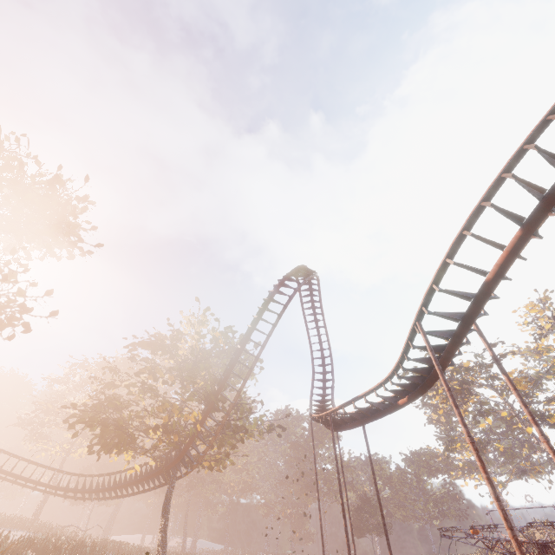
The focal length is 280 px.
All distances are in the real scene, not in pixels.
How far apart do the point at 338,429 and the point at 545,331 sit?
53.8 m

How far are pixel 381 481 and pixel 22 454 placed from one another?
81.1 meters

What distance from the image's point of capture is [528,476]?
55.7 meters

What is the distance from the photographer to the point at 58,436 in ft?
225

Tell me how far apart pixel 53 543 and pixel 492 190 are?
128ft

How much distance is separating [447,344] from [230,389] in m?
20.2

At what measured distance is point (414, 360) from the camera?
1138 cm

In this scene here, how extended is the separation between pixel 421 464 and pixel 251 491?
46.7 m

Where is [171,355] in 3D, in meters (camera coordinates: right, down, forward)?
(-9.37, 6.84, 24.47)

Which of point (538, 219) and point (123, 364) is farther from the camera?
point (123, 364)

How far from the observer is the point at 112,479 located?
5309cm

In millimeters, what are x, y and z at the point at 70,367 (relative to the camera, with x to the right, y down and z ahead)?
(-36124, 15677, 48469)

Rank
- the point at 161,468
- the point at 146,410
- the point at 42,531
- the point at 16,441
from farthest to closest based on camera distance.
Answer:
1. the point at 16,441
2. the point at 42,531
3. the point at 161,468
4. the point at 146,410

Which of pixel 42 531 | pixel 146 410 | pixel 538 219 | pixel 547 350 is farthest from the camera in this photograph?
pixel 547 350

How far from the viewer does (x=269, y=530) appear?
7469 centimetres

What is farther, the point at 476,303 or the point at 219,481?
the point at 219,481

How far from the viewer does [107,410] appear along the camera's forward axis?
830 inches

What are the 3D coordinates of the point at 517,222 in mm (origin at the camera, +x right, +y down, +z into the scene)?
(7230, -1660, 8367)

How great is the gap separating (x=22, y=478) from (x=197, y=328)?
21704 millimetres

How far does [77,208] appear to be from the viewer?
51.0 ft

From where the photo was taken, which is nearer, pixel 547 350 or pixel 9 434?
pixel 547 350

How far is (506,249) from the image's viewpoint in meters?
8.24

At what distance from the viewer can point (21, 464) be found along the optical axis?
57750 mm
